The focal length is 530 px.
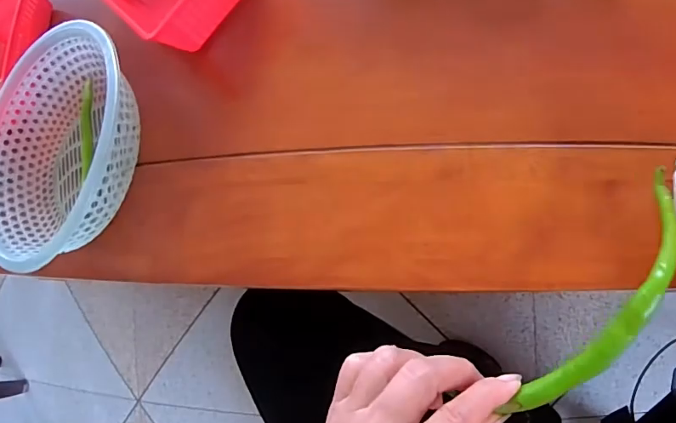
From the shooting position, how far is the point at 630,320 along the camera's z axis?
0.659 ft

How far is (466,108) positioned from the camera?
0.30 metres

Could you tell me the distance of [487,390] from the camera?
0.730 ft

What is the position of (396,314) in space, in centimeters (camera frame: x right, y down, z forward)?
(9.1, 16.5, 83.6)

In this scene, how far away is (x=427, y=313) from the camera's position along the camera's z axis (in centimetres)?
84.3

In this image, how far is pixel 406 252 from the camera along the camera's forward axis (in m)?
0.30

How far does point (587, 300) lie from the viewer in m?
0.74

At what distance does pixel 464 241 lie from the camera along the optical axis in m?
0.29

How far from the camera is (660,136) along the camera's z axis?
0.863 feet

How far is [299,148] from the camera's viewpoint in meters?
0.34

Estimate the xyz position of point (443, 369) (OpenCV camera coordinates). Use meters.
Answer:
(0.045, 0.070, 0.222)
